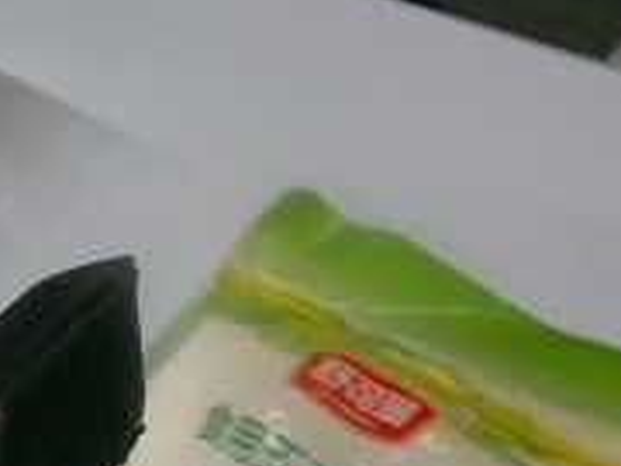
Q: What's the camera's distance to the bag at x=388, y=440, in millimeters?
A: 178
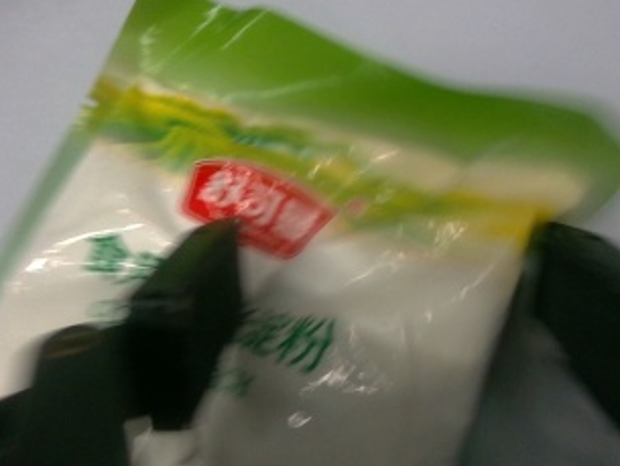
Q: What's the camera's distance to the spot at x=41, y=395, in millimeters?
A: 53
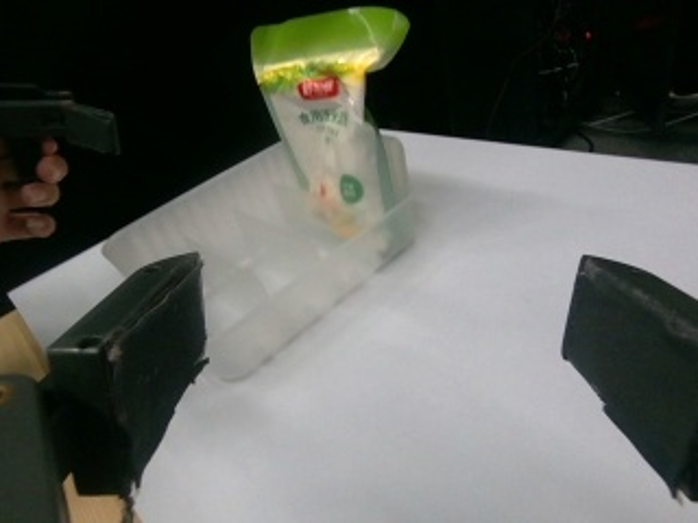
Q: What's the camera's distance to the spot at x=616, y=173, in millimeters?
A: 446
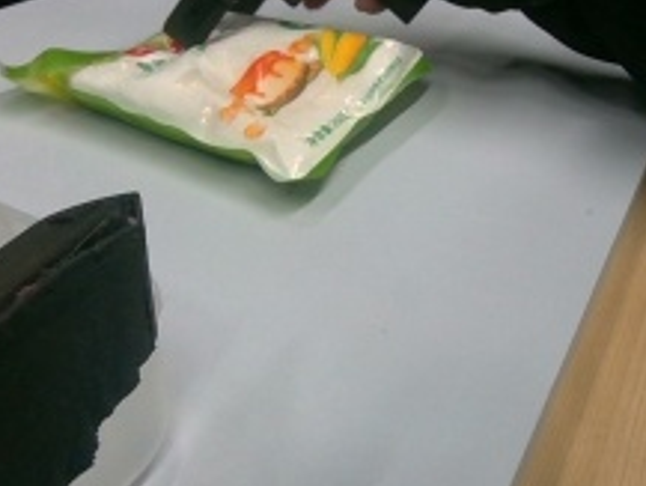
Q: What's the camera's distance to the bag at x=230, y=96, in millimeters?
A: 333
